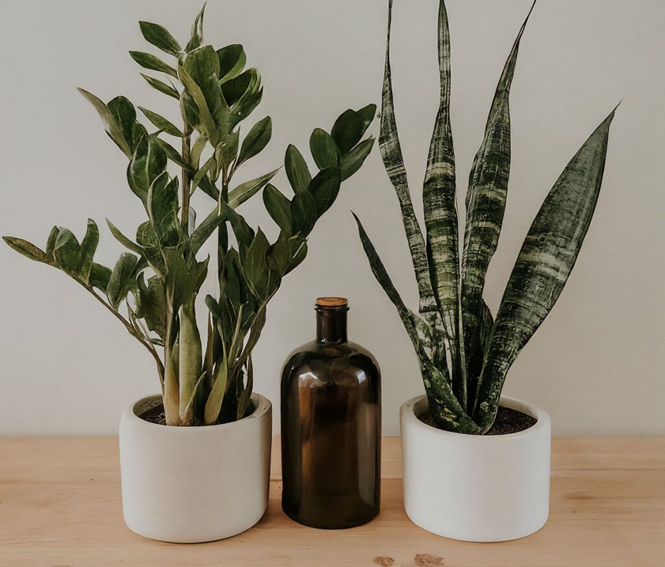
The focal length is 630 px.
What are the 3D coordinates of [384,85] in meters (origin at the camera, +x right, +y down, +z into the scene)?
(0.05, -0.19, 0.61)

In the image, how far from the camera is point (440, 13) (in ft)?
2.00

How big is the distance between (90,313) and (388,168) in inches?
19.4

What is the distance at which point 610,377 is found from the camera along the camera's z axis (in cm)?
88

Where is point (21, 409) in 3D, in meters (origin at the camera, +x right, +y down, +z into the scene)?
(-0.44, 0.18, 0.89)

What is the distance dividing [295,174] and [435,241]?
0.50 feet

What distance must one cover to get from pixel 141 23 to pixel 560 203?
428mm

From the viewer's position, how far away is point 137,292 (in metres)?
0.61

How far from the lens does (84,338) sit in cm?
87

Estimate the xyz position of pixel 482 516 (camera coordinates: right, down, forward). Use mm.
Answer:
(142, 219, 594)

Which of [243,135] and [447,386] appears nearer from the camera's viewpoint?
[447,386]

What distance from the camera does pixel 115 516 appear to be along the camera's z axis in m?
0.65

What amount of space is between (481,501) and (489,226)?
262mm

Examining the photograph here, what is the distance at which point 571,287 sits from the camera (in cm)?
86

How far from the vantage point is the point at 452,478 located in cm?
60

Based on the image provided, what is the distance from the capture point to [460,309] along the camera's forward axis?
0.62m

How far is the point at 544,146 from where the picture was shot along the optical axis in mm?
841

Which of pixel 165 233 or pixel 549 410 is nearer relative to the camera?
pixel 165 233

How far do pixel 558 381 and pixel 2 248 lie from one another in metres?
0.79

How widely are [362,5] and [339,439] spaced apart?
555 millimetres

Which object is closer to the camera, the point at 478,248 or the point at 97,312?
the point at 478,248
